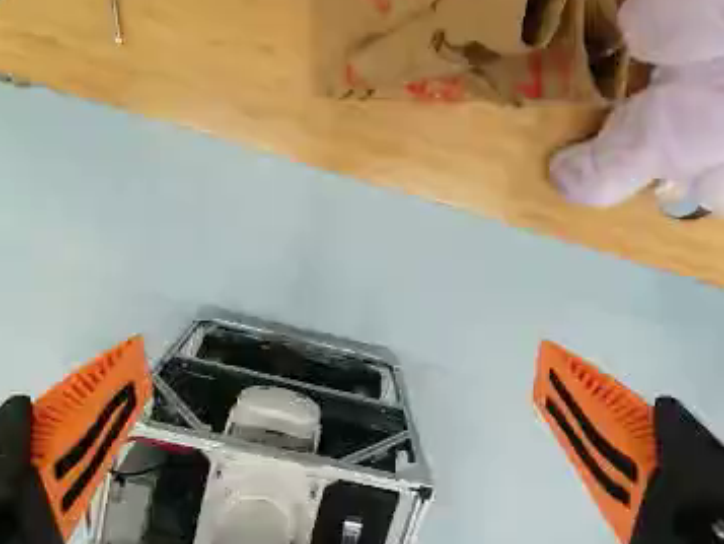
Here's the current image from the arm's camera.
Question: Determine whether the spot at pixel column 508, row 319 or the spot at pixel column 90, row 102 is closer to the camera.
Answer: the spot at pixel column 90, row 102

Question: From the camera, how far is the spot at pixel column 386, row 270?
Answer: approx. 4.4ft

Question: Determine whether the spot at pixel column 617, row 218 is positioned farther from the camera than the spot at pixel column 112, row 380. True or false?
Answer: true

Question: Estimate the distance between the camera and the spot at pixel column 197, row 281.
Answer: approx. 4.3ft

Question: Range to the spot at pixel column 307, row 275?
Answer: approx. 4.3ft

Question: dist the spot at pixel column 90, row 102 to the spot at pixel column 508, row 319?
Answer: approx. 4.1ft

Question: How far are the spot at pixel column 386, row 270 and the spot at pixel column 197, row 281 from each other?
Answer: approx. 1.7ft

